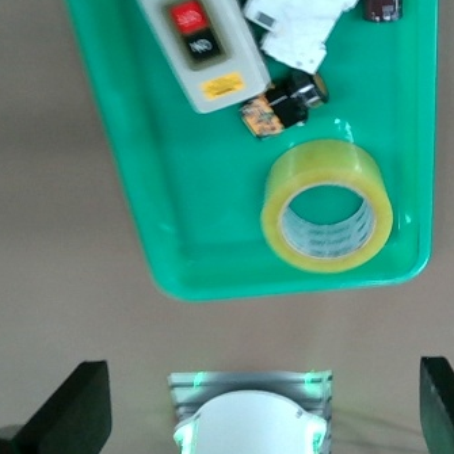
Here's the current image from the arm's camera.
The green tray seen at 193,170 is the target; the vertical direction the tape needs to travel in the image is up.
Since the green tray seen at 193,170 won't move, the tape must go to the left in the image to meet it.
